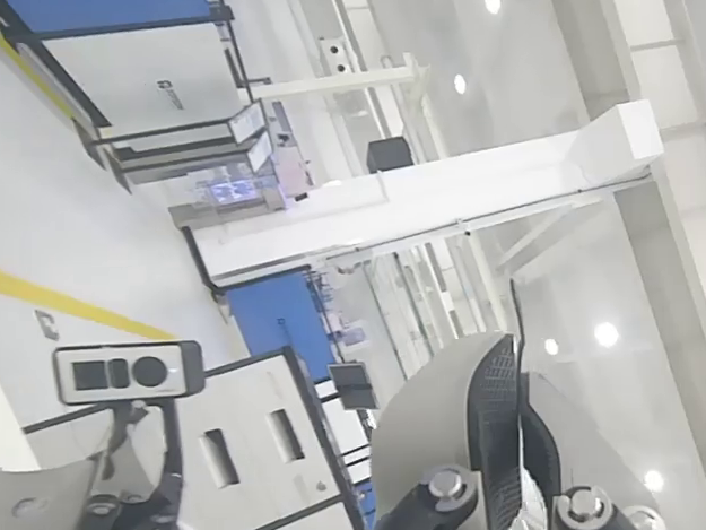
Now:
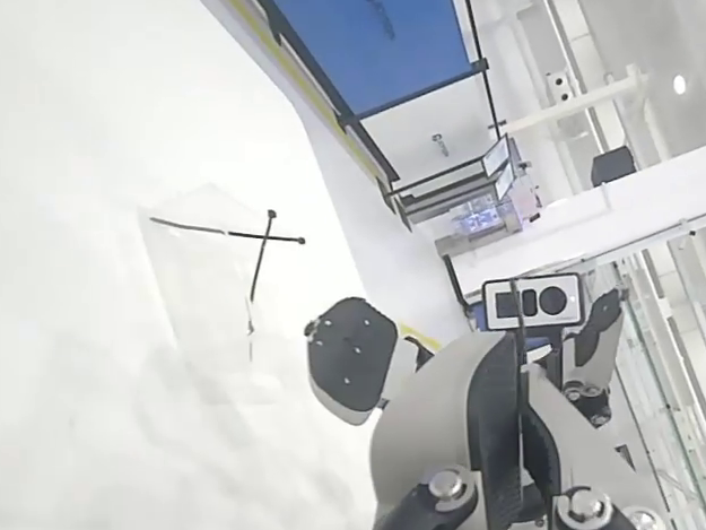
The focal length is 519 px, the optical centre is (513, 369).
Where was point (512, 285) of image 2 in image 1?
[121, 353]
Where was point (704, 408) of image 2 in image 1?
hidden
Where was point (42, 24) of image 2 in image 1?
out of view
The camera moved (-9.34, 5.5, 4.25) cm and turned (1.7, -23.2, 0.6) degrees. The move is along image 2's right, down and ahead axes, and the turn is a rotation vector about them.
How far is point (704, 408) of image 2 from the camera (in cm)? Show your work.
Match in image 1: hidden, so can't triangulate
Estimated depth ≈ 501.4 cm
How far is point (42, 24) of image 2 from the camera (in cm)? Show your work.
Match in image 1: out of view, so can't triangulate
Estimated depth ≈ 26.0 cm
